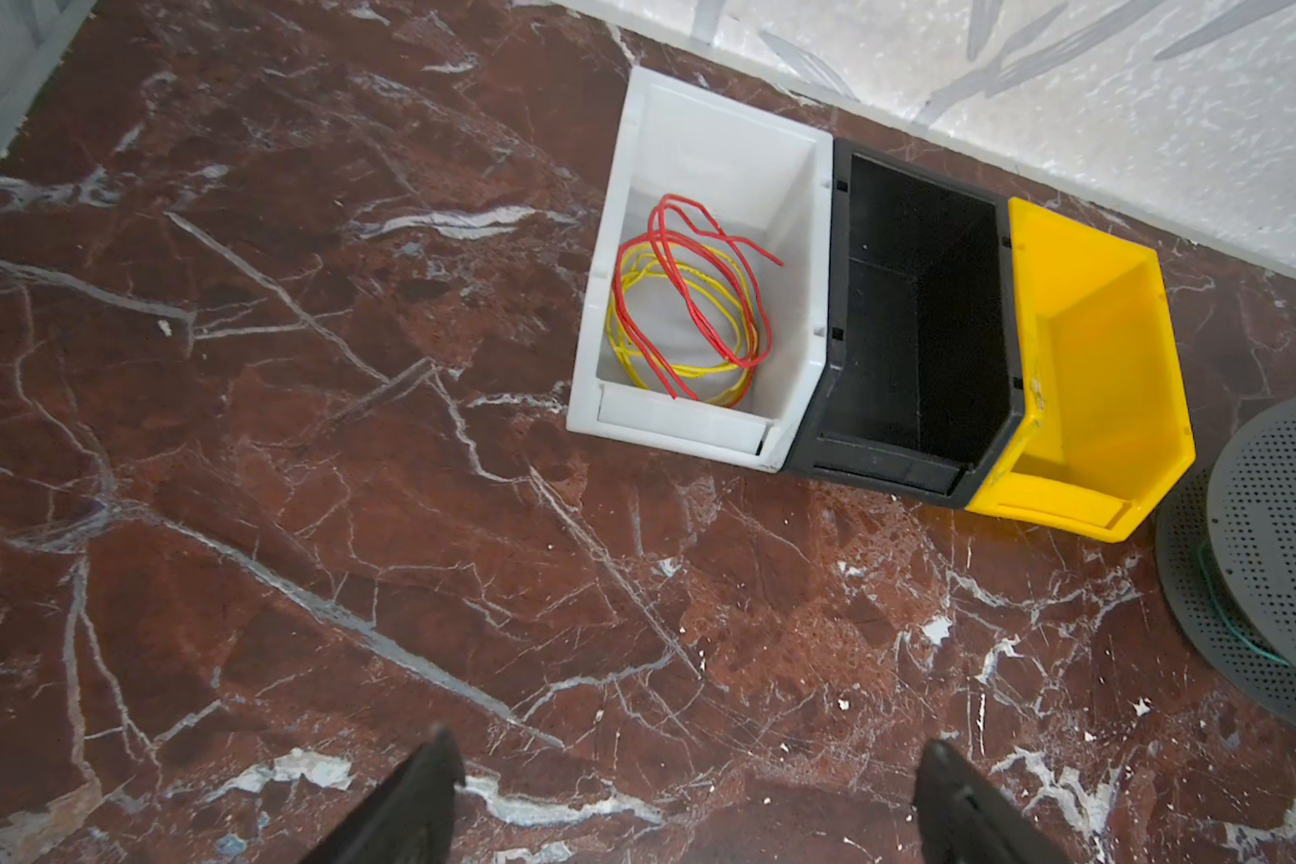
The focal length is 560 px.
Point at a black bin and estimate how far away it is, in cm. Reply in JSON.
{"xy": [917, 404], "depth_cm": 38.6}
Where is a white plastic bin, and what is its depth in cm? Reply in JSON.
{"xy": [700, 147], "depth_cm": 33.6}
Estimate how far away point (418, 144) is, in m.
0.347
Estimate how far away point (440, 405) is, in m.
0.308
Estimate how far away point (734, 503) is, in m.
0.336
